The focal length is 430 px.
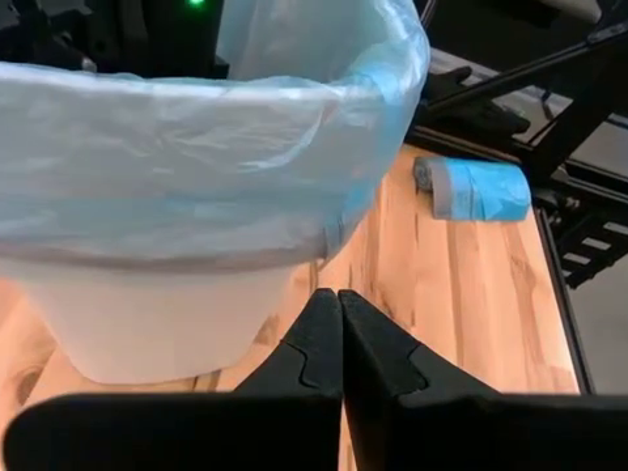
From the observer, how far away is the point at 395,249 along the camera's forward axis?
0.495m

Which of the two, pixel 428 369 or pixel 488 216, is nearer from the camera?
pixel 428 369

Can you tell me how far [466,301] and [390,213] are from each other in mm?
136

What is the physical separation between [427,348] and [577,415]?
0.039 metres

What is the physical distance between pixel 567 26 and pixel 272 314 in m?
0.766

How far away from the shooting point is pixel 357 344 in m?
0.079

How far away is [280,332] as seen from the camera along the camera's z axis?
1.283 ft

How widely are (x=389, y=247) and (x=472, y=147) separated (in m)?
0.246

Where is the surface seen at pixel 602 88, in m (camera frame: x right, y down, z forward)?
(0.352, -0.180, 0.523)

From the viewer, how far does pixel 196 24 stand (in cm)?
18.5

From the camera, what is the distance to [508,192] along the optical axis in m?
0.565

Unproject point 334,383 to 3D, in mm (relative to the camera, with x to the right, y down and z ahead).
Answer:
(3, 22, 61)

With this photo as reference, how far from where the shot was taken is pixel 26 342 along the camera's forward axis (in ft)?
1.064

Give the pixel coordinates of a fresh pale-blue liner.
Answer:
(143, 144)

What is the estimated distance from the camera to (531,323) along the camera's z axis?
18.98 inches

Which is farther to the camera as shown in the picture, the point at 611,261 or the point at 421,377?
the point at 611,261

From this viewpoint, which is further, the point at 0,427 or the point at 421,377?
the point at 0,427

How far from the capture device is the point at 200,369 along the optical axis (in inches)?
12.97
